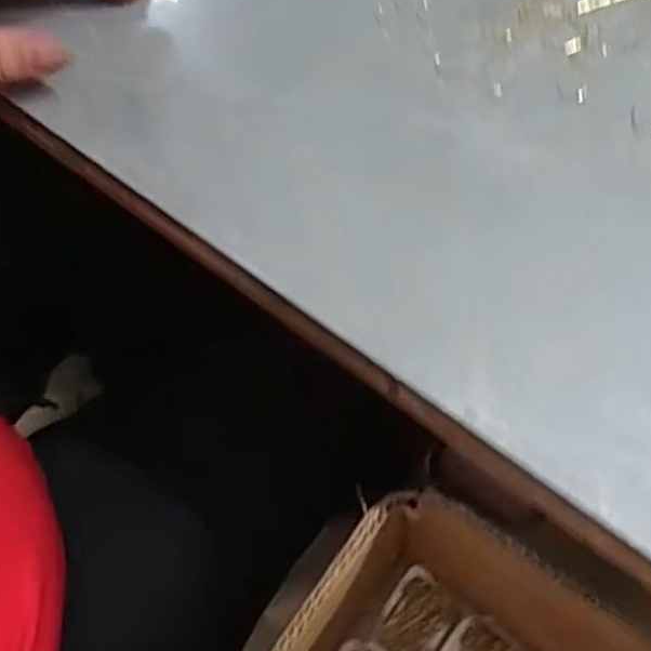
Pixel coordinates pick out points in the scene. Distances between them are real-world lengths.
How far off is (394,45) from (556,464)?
0.20 m

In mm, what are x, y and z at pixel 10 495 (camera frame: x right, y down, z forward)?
(-162, 89, 405)

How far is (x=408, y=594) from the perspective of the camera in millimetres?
748

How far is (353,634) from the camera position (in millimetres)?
751

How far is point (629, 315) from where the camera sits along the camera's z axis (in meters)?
0.30

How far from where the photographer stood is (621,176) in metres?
0.31

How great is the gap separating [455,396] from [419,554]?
20.06 inches

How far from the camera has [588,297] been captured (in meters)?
0.30

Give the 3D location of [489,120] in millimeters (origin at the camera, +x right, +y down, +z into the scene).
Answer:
(70, -86, 327)

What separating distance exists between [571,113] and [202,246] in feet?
0.54

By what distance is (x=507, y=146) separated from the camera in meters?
0.32

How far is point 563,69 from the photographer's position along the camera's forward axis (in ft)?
1.07

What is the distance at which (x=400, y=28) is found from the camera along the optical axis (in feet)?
1.15

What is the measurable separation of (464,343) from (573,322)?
4.3cm

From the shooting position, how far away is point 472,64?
0.33m

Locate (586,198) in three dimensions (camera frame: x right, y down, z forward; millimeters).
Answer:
(108, -51, 313)
